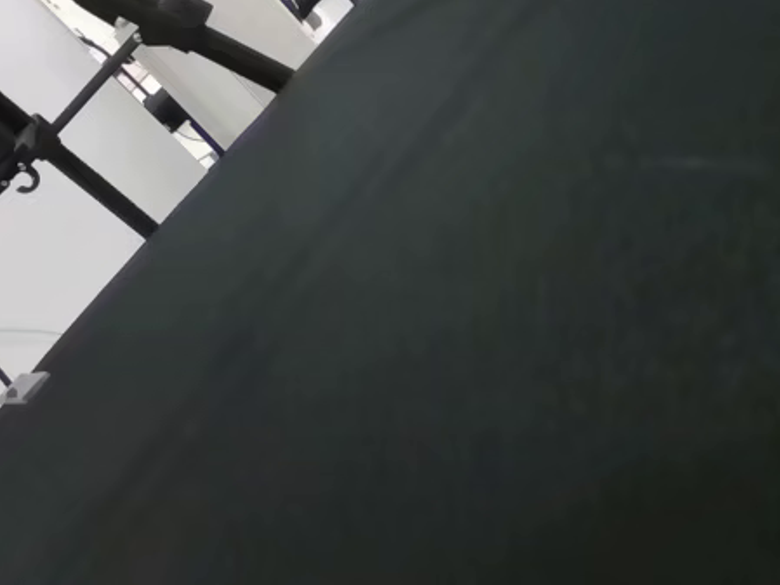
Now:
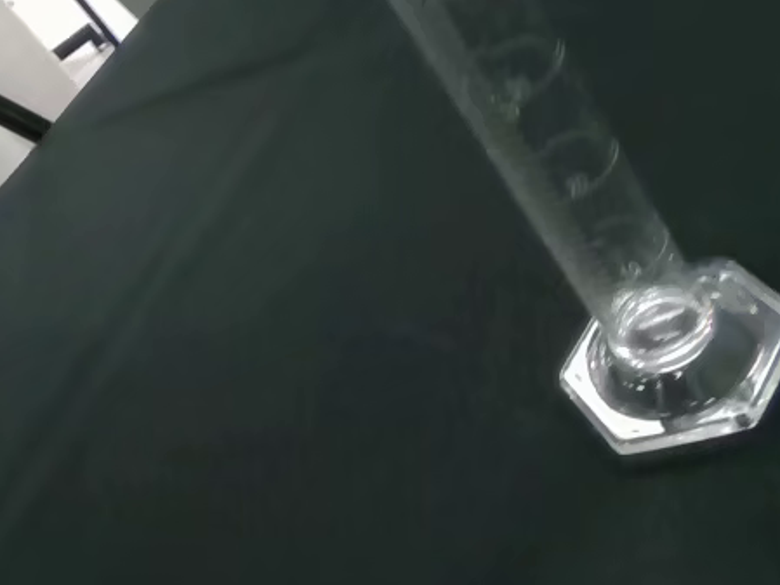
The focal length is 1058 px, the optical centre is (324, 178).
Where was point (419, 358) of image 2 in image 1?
[717, 201]
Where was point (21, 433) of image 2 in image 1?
[211, 361]
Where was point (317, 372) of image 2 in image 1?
[561, 244]
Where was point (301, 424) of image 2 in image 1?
[535, 309]
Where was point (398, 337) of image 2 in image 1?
[684, 182]
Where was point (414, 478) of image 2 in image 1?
[707, 360]
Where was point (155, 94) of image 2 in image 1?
[400, 14]
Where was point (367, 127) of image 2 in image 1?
out of view
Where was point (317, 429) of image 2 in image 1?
[556, 313]
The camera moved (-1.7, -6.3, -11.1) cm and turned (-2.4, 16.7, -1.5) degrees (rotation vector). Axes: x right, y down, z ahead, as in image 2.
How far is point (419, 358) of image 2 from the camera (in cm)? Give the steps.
In image 1: (717, 201)
Lens distortion: small
Without the rotation = (717, 201) rotated by (2.4, -16.7, 1.5) degrees = (392, 162)
Disparity in y = 162 − 358 = -196 px
Pixels from centre = 162 − 178 = -16 px
Depth = (focal length × move down − pixels from centre × move ahead) ÷ disparity = (1058 × (-6.3) − (-16) × (-11.1)) ÷ (-196) = (-6665.4 − 177.6) ÷ (-196) = -6843 ÷ (-196) = 34.9 cm
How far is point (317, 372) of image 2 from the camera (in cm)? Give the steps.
In image 1: (561, 244)
Lens distortion: small
Without the rotation = (561, 244) rotated by (2.4, -16.7, 1.5) degrees = (247, 200)
Disparity in y = 200 − 372 = -172 px
Pixels from centre = 200 − 178 = 22 px
Depth = (focal length × move down − pixels from centre × move ahead) ÷ disparity = (1058 × (-6.3) − 22 × (-11.1)) ÷ (-172) = (-6665.4 − (-244.2)) ÷ (-172) = -6421.2 ÷ (-172) = 37.3 cm
